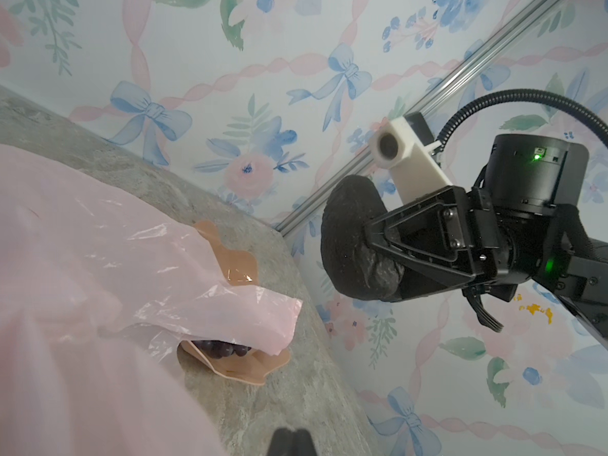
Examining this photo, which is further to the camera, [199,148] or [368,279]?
[199,148]

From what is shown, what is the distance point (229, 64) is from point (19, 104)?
0.32m

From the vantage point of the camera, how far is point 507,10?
825 mm

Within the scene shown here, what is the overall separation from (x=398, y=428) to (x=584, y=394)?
35.8 centimetres

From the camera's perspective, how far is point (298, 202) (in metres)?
1.00

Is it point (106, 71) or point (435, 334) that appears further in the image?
point (435, 334)

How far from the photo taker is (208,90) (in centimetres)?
63.8

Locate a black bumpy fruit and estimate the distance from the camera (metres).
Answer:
(356, 241), 0.242 metres

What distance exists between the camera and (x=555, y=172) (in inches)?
11.32

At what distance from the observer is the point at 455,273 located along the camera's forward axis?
0.23 metres

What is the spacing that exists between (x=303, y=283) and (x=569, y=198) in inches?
26.93

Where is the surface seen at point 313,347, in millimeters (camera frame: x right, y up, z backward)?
(20, -246, -743)

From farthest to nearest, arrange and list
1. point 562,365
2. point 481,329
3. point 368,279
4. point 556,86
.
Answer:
point 556,86 → point 481,329 → point 562,365 → point 368,279

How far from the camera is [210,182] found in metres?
0.80

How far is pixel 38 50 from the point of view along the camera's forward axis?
47.6 cm

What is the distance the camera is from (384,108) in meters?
0.88

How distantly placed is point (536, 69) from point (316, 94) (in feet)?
1.69

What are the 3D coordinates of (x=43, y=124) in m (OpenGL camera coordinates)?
(-0.363, 0.134, -0.480)
